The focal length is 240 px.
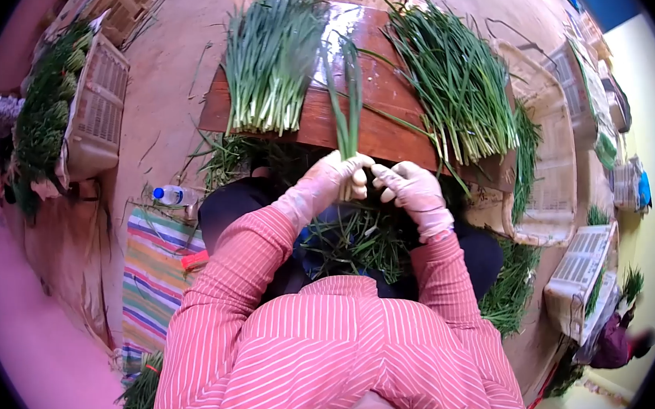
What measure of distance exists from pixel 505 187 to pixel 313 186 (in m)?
0.464

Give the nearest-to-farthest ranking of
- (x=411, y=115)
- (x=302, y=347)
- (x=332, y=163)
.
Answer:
(x=302, y=347), (x=332, y=163), (x=411, y=115)

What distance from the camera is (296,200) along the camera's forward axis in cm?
33.0

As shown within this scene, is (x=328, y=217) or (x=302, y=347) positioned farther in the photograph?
(x=328, y=217)

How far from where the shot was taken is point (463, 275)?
297 mm

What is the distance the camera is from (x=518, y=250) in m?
0.867

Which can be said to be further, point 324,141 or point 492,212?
point 492,212

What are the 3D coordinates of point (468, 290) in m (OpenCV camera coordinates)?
(0.209, 0.129, 0.292)

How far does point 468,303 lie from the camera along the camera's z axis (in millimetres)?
286

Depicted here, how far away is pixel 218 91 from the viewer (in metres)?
0.460

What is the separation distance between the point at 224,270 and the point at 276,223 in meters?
0.096

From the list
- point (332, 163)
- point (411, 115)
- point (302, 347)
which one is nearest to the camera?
point (302, 347)

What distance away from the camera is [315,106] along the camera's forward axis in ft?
1.534

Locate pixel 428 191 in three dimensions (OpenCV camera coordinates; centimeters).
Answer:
(14.3, -1.7, 31.5)

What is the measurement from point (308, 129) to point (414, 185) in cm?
24.6

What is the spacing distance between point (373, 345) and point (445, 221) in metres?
0.194

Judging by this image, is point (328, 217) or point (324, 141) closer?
point (324, 141)

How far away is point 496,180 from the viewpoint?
18.05 inches

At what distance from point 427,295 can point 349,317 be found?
0.538ft

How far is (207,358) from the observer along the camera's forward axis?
0.168 meters

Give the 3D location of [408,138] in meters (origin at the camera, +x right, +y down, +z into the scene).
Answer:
(0.168, -0.136, 0.457)

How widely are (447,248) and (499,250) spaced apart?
0.203m

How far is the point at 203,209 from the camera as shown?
13.65 inches
